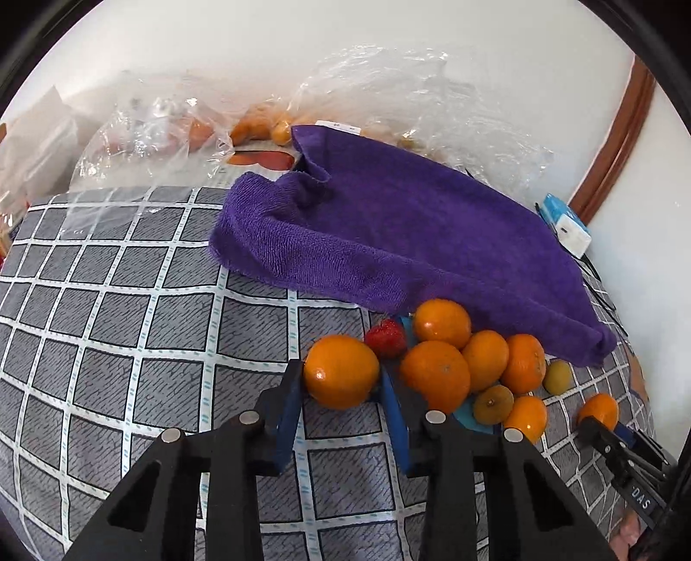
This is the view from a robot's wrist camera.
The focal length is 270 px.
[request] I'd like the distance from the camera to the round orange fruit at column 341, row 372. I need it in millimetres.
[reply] 107
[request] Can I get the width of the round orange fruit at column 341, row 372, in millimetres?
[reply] 32
